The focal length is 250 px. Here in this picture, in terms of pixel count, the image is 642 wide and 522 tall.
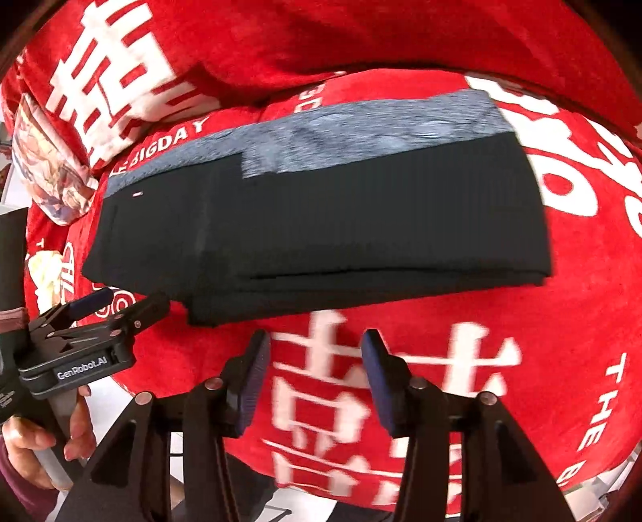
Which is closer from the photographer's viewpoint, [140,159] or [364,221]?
[364,221]

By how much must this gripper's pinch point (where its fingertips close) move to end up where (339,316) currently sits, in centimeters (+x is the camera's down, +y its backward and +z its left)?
(-0.5, -5.0, -1.7)

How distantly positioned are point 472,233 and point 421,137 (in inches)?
3.01

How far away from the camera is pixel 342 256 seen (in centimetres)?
17.8

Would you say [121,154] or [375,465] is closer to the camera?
[375,465]

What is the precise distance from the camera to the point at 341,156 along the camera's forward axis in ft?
0.544

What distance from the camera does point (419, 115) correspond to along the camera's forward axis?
0.144 m

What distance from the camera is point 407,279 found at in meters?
0.163

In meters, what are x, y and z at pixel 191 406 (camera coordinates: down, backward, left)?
(0.043, -0.063, 0.039)

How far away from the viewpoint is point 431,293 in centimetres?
15.8

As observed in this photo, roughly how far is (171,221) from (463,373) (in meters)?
0.325

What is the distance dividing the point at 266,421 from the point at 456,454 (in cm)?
17.1

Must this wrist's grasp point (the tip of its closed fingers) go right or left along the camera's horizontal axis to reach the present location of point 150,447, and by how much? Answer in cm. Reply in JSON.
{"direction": "left", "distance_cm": 5.0}

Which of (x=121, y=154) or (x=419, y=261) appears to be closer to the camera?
(x=419, y=261)

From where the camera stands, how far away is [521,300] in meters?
0.135

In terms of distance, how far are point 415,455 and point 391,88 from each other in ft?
0.952

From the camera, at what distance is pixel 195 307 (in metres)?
0.221

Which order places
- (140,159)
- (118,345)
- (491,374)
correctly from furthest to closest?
(140,159) → (491,374) → (118,345)

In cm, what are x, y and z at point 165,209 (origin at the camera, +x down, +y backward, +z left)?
(-7.9, -25.6, 18.3)

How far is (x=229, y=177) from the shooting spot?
0.234m

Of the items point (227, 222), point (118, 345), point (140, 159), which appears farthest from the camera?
point (140, 159)

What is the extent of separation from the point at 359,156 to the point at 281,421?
22.6 cm

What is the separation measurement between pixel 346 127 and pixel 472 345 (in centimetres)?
18.9

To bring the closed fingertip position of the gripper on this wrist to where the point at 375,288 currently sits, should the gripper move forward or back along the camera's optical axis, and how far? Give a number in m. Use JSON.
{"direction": "forward", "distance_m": 0.041}

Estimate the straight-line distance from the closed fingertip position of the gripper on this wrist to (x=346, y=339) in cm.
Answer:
5.3

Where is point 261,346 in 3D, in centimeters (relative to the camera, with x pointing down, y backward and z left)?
(3.3, -10.6, 2.4)

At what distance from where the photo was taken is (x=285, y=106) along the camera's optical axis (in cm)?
25.5
